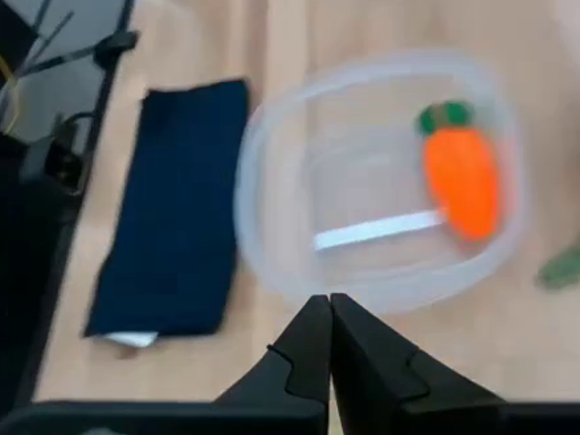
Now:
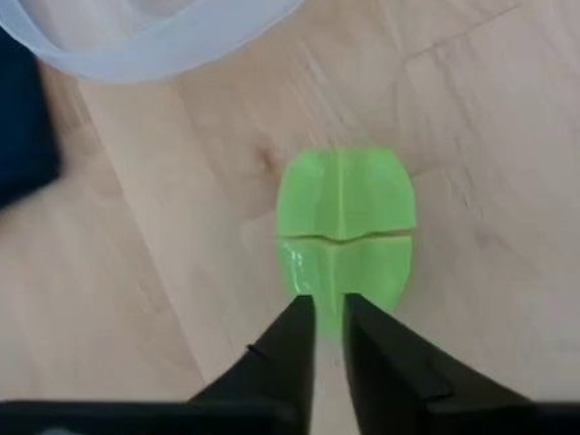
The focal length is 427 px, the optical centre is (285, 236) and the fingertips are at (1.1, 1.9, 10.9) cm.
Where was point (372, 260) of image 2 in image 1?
out of view
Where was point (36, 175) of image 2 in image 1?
[200, 326]
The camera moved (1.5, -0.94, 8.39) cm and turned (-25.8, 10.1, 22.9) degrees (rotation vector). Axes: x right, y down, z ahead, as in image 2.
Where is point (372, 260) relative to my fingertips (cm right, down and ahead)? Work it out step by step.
Match in image 1: out of view, so can't triangulate
Depth by eye ≈ 15.4 cm
Right of the camera = (x - centre x) * depth / focal length = (372 - 285) * 15.4 / 427 = 3.1 cm
Down from the camera = (y - centre y) * depth / focal length = (260 - 236) * 15.4 / 427 = 0.9 cm
Offset = (right, down, depth) - fingertips = (3.1, 0.9, 15.4) - (1.1, 1.9, 10.9) = (2.0, -1.0, 4.5) cm
Between the fingers? no
